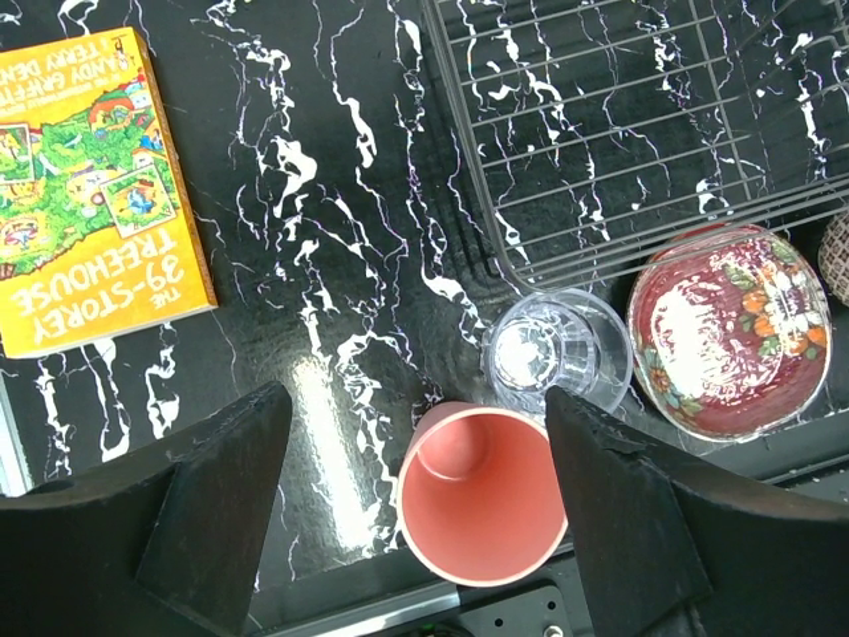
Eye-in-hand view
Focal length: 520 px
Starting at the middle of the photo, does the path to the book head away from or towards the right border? away from
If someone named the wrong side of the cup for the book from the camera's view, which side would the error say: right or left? right
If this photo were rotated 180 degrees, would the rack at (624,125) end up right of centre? no
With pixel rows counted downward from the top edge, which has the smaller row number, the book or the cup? the book
